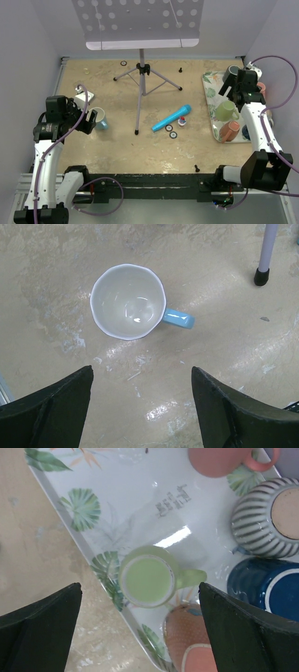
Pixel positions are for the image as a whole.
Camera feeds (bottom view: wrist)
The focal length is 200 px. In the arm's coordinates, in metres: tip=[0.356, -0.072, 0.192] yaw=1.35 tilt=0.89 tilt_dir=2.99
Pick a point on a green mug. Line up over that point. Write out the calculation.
Green mug: at (147, 581)
Where the gripper would land: (144, 592)
Gap right in the image ≈ 0.003 m
Gap up in the image ≈ 0.012 m
Image right, in the arm's axes = (cos(yaw), sin(yaw)) = (cos(1.35), sin(1.35)) = (0.219, 0.976)
Image up, in the arm's axes = (-sin(yaw), cos(yaw)) = (-0.976, 0.219)
Move = gap right · image right + gap up · image up = 0.003 · (0.219, 0.976) + 0.012 · (-0.976, 0.219) = (-0.011, 0.006) m
New position = tip + move = (0.356, -0.072) + (-0.011, 0.006) = (0.345, -0.066) m
Distance to move = √((-0.011)² + 0.006²) = 0.013 m
Lined up before moving (within 0.02 m)? 0.013 < 0.02, so yes
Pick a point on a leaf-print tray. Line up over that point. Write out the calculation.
Leaf-print tray: at (79, 508)
Where the gripper would land: (144, 592)
Gap right in the image ≈ -0.110 m
Gap up in the image ≈ 0.125 m
Image right, in the arm's axes = (cos(yaw), sin(yaw)) = (cos(1.35), sin(1.35)) = (0.219, 0.976)
Image up, in the arm's axes = (-sin(yaw), cos(yaw)) = (-0.976, 0.219)
Move = gap right · image right + gap up · image up = -0.110 · (0.219, 0.976) + 0.125 · (-0.976, 0.219) = (-0.146, -0.080) m
New position = tip + move = (0.356, -0.072) + (-0.146, -0.080) = (0.210, -0.152) m
Distance to move = √((-0.146)² + (-0.080)²) = 0.166 m
Lined up before moving (within 0.02 m)? 0.166 ≥ 0.02, so no
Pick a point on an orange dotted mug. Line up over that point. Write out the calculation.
Orange dotted mug: at (189, 634)
Where the gripper would land: (144, 592)
Gap right in the image ≈ 0.050 m
Gap up in the image ≈ -0.049 m
Image right, in the arm's axes = (cos(yaw), sin(yaw)) = (cos(1.35), sin(1.35)) = (0.219, 0.976)
Image up, in the arm's axes = (-sin(yaw), cos(yaw)) = (-0.976, 0.219)
Move = gap right · image right + gap up · image up = 0.050 · (0.219, 0.976) + (-0.049) · (-0.976, 0.219) = (0.059, 0.038) m
New position = tip + move = (0.356, -0.072) + (0.059, 0.038) = (0.415, -0.034) m
Distance to move = √(0.059² + 0.038²) = 0.070 m
Lined up before moving (within 0.02 m)? 0.070 ≥ 0.02, so no
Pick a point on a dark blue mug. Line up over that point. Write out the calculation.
Dark blue mug: at (285, 590)
Where the gripper would land: (144, 592)
Gap right in the image ≈ 0.156 m
Gap up in the image ≈ 0.002 m
Image right, in the arm's axes = (cos(yaw), sin(yaw)) = (cos(1.35), sin(1.35)) = (0.219, 0.976)
Image up, in the arm's axes = (-sin(yaw), cos(yaw)) = (-0.976, 0.219)
Move = gap right · image right + gap up · image up = 0.156 · (0.219, 0.976) + 0.002 · (-0.976, 0.219) = (0.032, 0.153) m
New position = tip + move = (0.356, -0.072) + (0.032, 0.153) = (0.388, 0.081) m
Distance to move = √(0.032² + 0.153²) = 0.156 m
Lined up before moving (within 0.02 m)? 0.156 ≥ 0.02, so no
